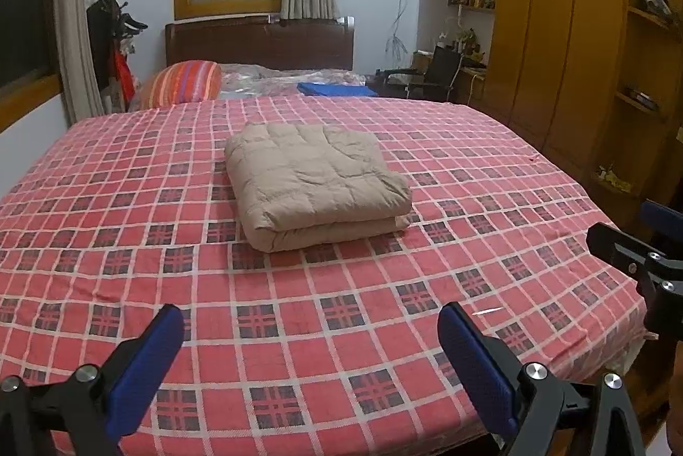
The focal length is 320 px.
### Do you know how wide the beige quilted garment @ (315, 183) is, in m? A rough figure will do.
Best guess: 0.22 m.

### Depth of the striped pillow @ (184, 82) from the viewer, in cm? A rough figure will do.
Estimated at 158 cm.

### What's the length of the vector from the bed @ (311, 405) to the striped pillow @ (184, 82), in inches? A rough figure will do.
Estimated: 69 in.

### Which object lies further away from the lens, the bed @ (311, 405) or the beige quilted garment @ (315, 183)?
The beige quilted garment is farther.

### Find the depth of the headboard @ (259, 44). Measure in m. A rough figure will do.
Approximately 2.66 m.

